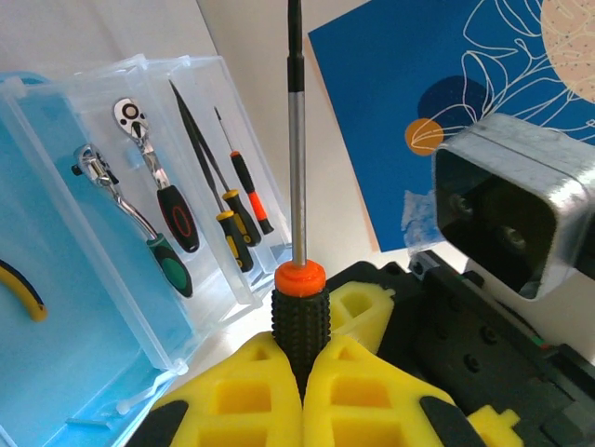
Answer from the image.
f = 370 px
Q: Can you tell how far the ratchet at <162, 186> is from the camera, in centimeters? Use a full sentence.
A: The distance from the camera to the ratchet at <162, 186> is 32.7cm.
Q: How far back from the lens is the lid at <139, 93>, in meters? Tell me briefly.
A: The lid at <139, 93> sits 0.311m from the camera.
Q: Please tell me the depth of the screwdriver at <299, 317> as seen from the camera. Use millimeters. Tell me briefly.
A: The screwdriver at <299, 317> sits 83mm from the camera.
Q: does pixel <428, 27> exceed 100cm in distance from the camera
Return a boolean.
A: False
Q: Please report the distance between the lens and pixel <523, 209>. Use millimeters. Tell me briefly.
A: The depth of pixel <523, 209> is 96mm.
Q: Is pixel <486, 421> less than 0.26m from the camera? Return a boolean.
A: True
